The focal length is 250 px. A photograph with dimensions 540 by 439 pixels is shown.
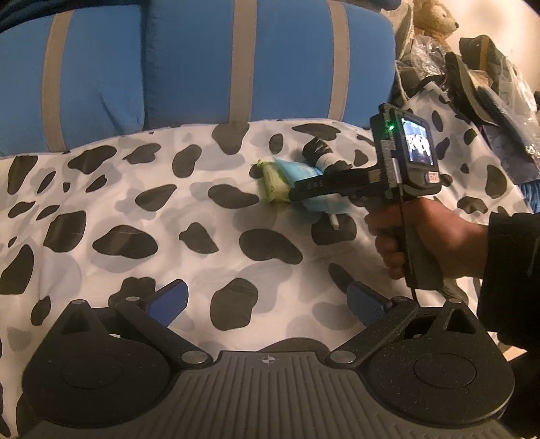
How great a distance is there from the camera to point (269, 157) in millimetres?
440

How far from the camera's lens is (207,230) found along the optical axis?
1.014 ft

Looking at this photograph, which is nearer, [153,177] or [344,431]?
[344,431]

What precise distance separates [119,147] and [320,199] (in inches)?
14.80

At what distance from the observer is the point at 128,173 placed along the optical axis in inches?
13.21

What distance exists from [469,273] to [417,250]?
0.203 feet

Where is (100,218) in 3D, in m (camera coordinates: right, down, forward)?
(-0.219, -0.009, 0.275)

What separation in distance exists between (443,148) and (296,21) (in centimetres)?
44.1

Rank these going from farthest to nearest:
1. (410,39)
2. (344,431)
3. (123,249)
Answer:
(410,39)
(123,249)
(344,431)

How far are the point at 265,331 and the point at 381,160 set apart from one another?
0.622ft

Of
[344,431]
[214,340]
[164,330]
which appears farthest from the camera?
[214,340]

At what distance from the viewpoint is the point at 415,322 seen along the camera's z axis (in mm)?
76

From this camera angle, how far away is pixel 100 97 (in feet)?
1.125

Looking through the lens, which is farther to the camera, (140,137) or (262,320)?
(140,137)

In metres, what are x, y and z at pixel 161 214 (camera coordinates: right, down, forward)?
(-0.143, -0.015, 0.314)

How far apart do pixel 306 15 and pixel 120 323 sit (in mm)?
580

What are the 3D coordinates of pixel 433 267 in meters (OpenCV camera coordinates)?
(0.161, 0.041, 0.205)

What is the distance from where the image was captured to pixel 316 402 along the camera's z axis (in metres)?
0.044

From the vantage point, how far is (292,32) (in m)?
0.394

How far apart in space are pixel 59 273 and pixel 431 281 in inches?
15.76

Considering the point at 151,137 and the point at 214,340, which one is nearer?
the point at 214,340

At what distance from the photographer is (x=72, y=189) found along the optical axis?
0.322m

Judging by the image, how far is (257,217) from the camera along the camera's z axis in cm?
33.6
